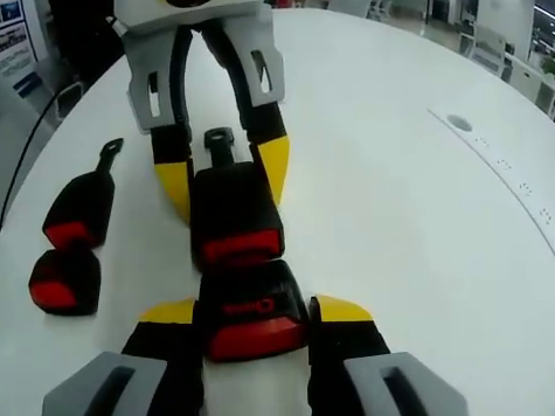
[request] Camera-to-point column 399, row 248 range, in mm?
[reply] 160
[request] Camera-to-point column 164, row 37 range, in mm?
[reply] 106
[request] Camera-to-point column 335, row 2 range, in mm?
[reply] 1112
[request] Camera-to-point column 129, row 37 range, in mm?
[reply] 99
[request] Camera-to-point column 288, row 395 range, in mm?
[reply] 102
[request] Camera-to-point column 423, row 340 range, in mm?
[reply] 116
